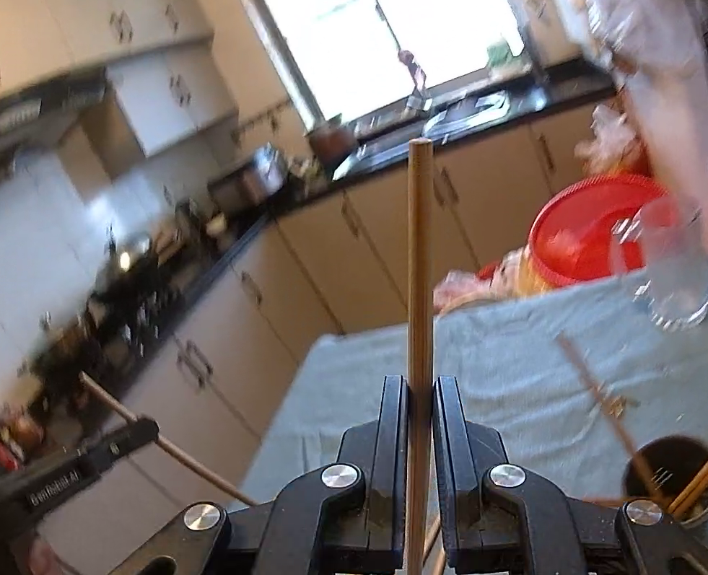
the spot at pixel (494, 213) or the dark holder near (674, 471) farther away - The spot at pixel (494, 213).
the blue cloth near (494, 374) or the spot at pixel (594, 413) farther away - The blue cloth near (494, 374).
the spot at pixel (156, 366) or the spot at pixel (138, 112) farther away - The spot at pixel (138, 112).
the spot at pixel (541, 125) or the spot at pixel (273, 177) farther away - The spot at pixel (273, 177).
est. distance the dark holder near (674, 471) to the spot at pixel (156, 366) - 125.8 centimetres.
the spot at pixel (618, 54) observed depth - 81.1 centimetres.
